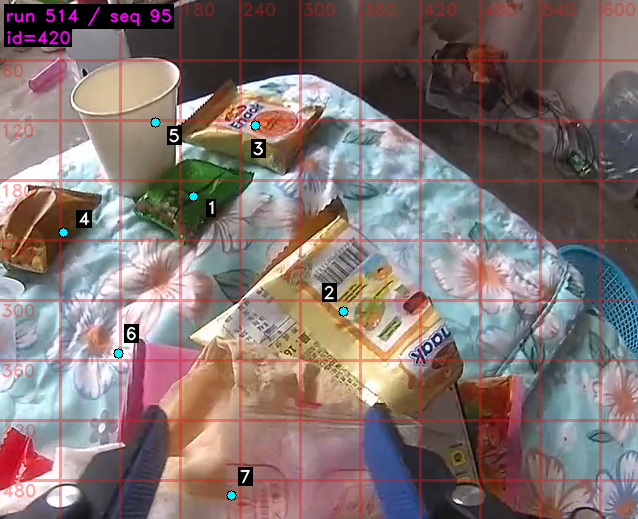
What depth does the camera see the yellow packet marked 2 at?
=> Roughly 18.4 cm
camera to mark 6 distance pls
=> Roughly 21.7 cm
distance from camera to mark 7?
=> Roughly 10.0 cm
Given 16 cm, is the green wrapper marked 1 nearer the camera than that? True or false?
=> False
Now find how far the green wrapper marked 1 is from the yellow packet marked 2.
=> Roughly 15.0 cm
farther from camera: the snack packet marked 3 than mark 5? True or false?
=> True
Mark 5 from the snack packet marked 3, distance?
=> Roughly 9.5 cm
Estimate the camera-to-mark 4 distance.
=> Roughly 25.7 cm
